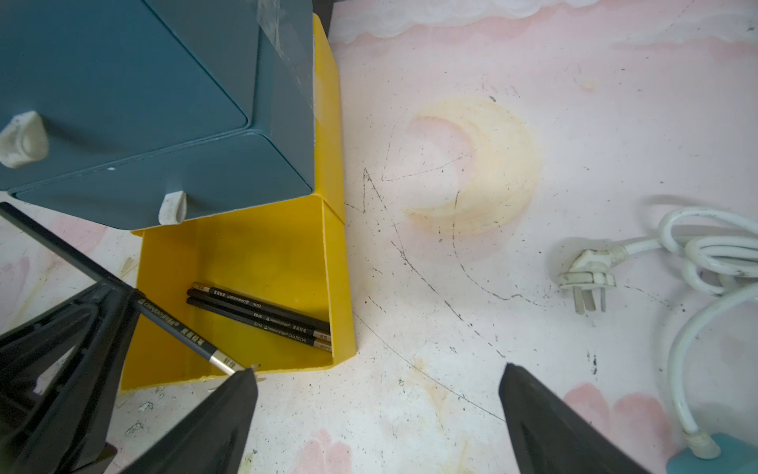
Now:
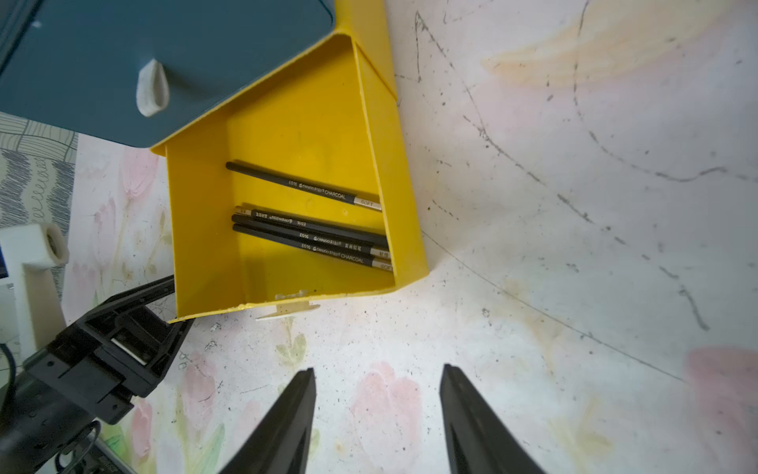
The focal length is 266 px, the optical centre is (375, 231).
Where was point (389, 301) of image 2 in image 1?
[330, 375]
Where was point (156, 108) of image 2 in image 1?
[177, 222]
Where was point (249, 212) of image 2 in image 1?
[207, 289]
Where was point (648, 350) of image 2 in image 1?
[493, 405]
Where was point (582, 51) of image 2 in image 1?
[456, 217]
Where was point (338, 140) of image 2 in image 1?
[301, 242]
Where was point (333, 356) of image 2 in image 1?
[276, 428]
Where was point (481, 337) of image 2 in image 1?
[397, 402]
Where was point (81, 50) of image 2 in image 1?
[133, 182]
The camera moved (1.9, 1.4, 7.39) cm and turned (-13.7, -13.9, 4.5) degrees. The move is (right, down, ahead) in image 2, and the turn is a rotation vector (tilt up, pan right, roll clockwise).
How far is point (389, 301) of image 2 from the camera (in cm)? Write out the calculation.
Match in image 1: (330, 375)
Lens distortion: small, but non-square pixels can throw off triangulation
Depth ≈ 19.0 cm
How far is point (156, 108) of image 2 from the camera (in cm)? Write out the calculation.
Match in image 1: (177, 222)
Lens distortion: small, but non-square pixels can throw off triangulation
Depth ≈ 13.6 cm
